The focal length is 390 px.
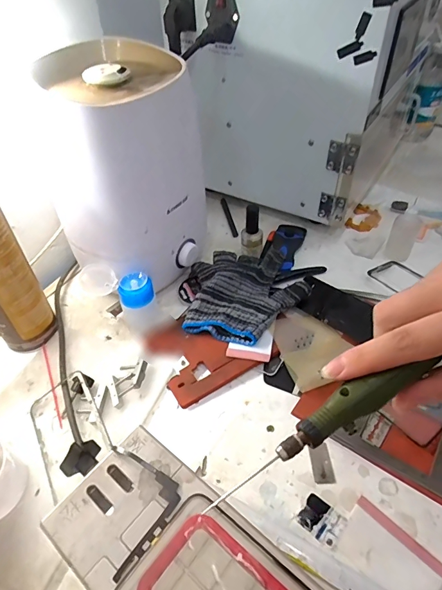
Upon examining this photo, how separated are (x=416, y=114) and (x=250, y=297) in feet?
1.914

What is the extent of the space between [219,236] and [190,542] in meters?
0.492

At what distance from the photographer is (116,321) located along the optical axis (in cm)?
51.3

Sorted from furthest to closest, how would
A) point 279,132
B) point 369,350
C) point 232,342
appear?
point 279,132 → point 232,342 → point 369,350

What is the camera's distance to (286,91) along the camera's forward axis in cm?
50.2

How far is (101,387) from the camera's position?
0.430m

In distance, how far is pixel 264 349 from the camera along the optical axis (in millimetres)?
455

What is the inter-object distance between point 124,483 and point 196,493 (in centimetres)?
4.3

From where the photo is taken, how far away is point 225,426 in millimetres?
408

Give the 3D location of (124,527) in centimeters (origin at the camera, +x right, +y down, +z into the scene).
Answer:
(-5.2, 12.5, 21.2)

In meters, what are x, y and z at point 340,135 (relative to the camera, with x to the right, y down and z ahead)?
(0.152, -0.202, 0.499)

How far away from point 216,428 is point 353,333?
20.0cm

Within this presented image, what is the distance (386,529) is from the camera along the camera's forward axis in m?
0.337

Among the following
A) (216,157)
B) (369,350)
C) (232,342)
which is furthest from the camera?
(216,157)

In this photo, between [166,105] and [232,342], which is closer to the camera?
[166,105]

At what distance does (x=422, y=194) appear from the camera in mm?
684

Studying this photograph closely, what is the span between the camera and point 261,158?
23.18 inches

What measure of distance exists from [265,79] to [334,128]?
111 mm

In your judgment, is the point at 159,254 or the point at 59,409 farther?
the point at 159,254

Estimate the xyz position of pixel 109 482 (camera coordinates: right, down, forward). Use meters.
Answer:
(-0.065, 0.110, 0.229)

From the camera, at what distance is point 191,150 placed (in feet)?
1.534
